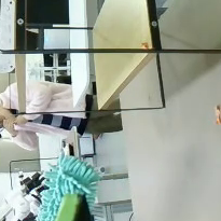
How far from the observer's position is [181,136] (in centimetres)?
83.2

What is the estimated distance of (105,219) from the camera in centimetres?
244.0

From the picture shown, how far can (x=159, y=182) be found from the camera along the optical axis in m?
0.99

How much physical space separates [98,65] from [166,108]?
7.59 inches

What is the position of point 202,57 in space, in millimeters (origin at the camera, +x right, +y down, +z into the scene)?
(173, -100, 715)

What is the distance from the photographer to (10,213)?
38.02 inches

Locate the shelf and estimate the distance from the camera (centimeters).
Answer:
(120, 26), 65.2 centimeters

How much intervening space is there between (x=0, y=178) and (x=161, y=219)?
530.2 centimetres

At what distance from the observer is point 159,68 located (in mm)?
943

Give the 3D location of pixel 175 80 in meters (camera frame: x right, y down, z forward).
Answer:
(0.143, -0.067, 0.849)

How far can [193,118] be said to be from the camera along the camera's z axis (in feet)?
2.52

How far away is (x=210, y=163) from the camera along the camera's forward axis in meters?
0.70

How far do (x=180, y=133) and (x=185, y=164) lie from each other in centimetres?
7.0

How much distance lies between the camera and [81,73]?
2248mm
